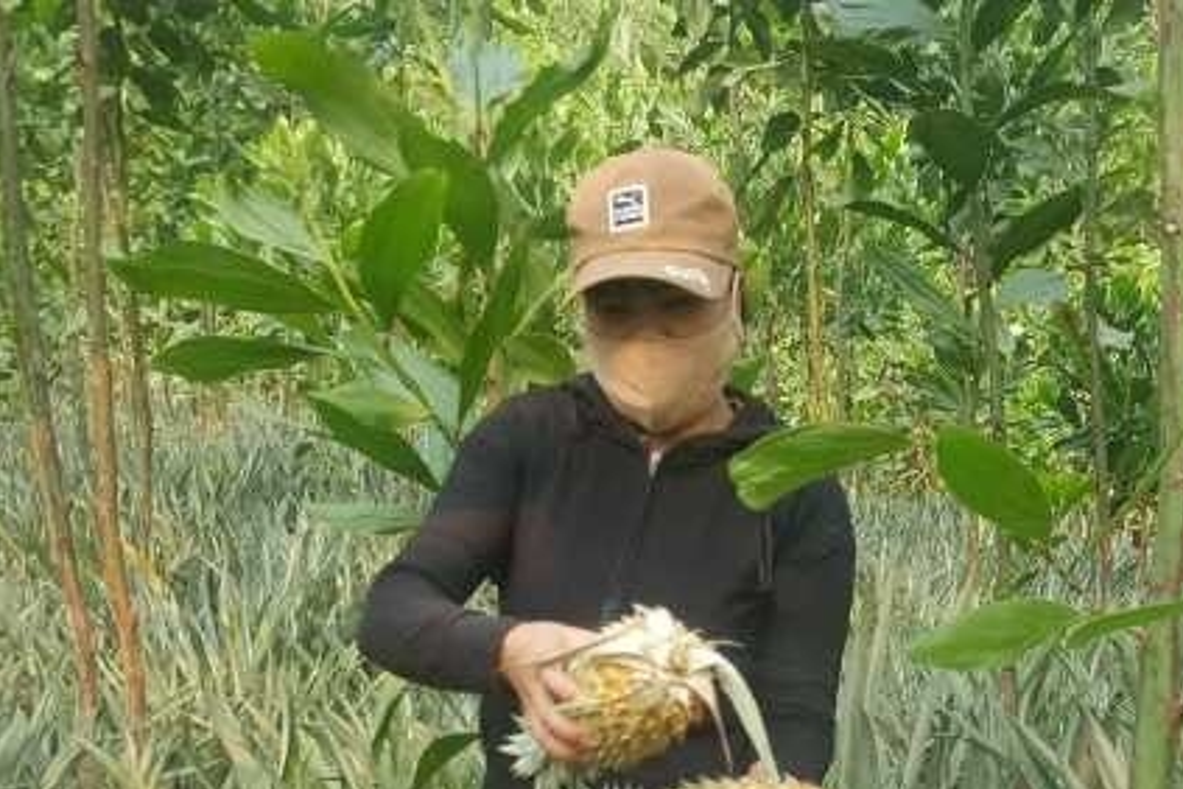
The z-distance from the camera to the person is 300 cm.
The face mask at (664, 370) and the beige baseball cap at (653, 222) sit about 15 cm from each other.
The physical width of the beige baseball cap comes out to 17 cm.
